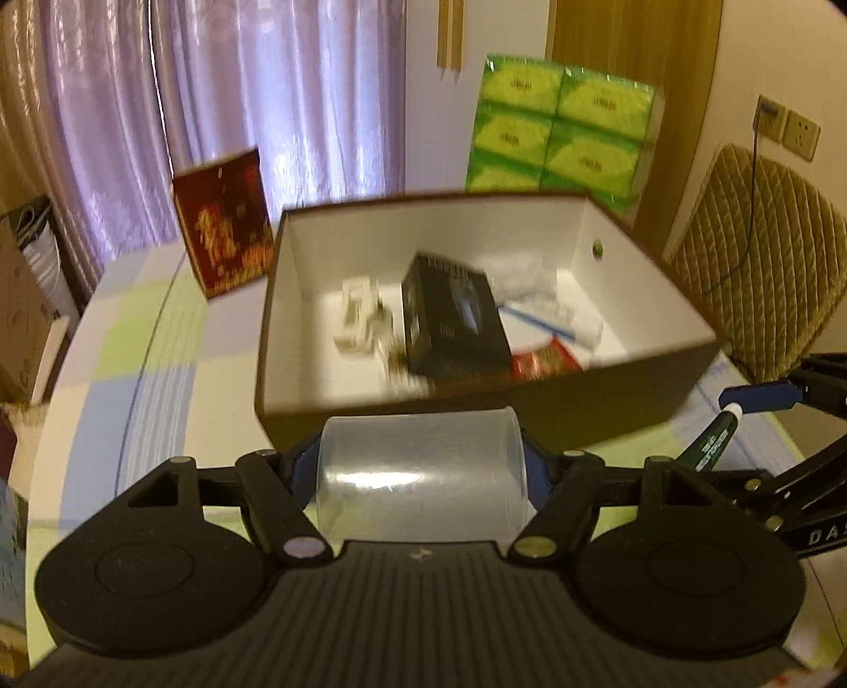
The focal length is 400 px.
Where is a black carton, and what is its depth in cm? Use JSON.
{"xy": [451, 318], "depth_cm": 33.2}
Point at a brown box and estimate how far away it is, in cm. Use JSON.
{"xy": [566, 223], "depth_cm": 43.7}
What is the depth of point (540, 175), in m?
0.526
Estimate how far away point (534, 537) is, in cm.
6.3
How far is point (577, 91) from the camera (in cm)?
43.3
